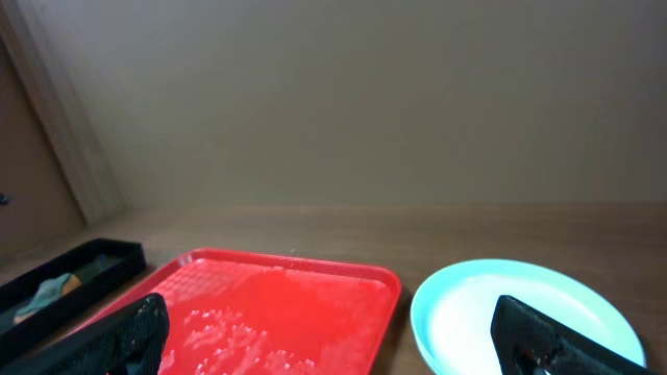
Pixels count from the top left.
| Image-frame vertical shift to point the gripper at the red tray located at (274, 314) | Down. |
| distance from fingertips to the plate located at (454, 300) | 32 centimetres. |
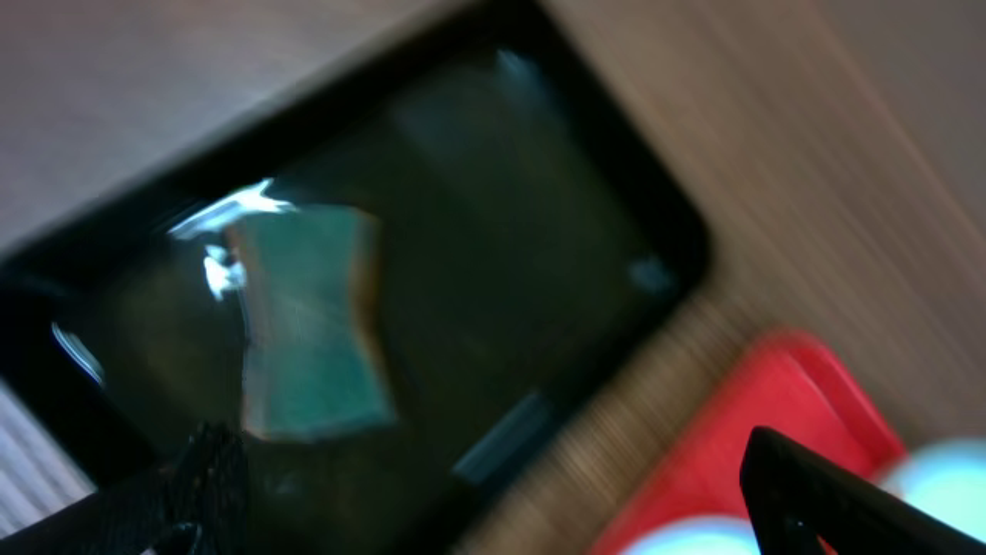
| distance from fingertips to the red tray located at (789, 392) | 29 centimetres. |
